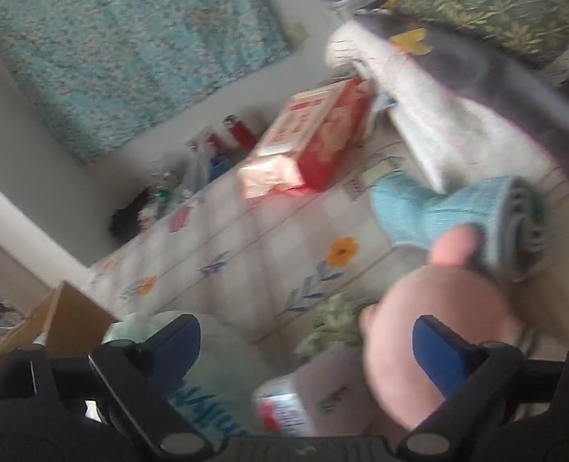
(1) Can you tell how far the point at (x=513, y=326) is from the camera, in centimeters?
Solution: Approximately 18.9 cm.
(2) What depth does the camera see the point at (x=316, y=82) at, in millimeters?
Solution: Approximately 1906 mm.
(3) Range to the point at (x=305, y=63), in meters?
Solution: Somewhere near 1.848 m.
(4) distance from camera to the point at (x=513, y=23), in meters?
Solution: About 0.318 m.
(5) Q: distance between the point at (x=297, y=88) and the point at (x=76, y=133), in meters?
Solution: They're about 1.132 m apart.
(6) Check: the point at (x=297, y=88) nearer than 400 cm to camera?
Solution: yes
